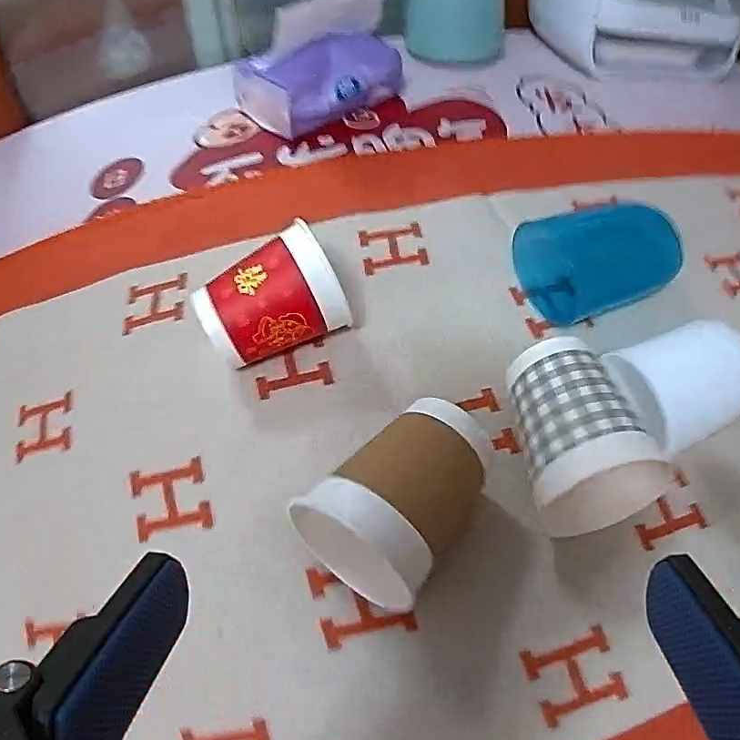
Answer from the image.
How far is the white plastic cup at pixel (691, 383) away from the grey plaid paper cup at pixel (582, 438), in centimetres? Around 8.0 centimetres.
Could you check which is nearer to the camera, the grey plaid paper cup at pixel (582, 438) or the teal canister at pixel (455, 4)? The grey plaid paper cup.
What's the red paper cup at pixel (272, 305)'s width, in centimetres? Around 7.9 centimetres.
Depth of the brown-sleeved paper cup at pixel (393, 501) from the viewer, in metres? Around 0.225 metres.
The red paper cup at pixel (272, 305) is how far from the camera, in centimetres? Around 29.5 centimetres.
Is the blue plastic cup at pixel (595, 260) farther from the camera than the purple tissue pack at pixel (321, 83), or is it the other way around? The purple tissue pack.
